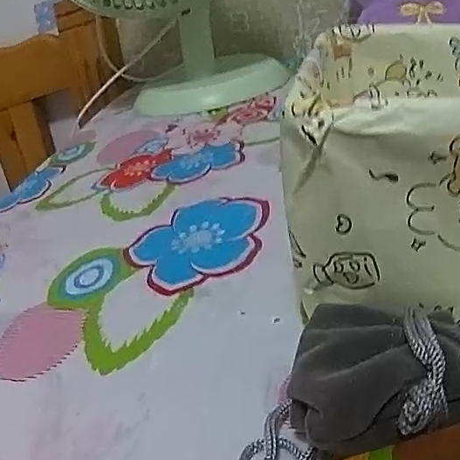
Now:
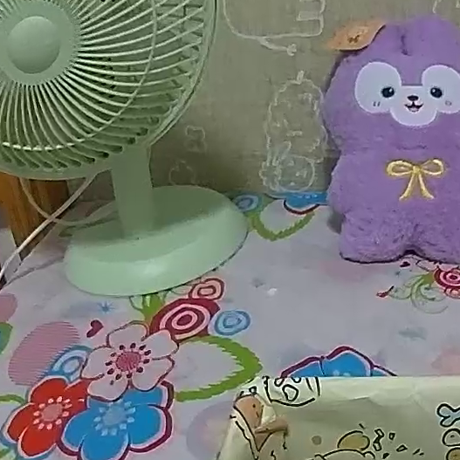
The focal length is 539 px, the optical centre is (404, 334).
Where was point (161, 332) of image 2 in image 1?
[229, 123]
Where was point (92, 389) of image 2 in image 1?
[173, 153]
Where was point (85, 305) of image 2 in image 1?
[160, 120]
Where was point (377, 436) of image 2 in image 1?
[411, 64]
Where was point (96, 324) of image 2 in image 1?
[172, 126]
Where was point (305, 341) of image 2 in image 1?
hidden
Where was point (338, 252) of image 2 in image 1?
hidden
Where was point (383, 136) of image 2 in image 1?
out of view
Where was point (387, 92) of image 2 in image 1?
out of view
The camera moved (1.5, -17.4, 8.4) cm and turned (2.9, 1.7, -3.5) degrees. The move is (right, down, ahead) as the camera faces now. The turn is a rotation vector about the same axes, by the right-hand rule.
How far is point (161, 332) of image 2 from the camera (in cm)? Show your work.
In image 1: (229, 123)
Lens distortion: too large to triangulate
Depth by eye ≈ 35.2 cm
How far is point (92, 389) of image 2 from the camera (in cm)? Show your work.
In image 1: (173, 153)
Lens distortion: too large to triangulate
Depth by eye ≈ 30.4 cm
